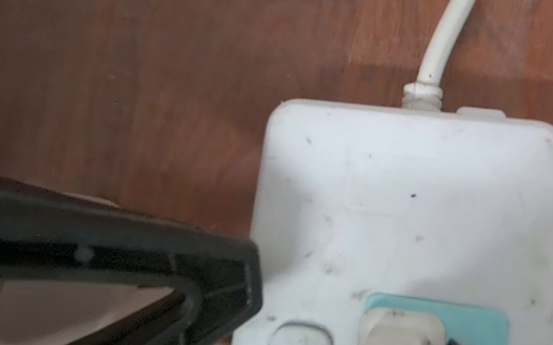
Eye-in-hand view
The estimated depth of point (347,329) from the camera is 0.109 m.
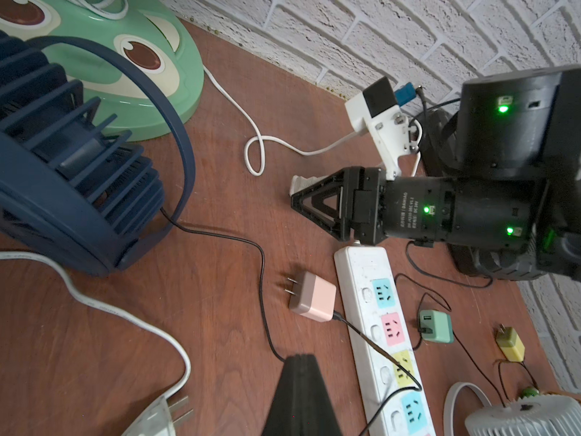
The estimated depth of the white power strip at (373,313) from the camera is 0.288 m.
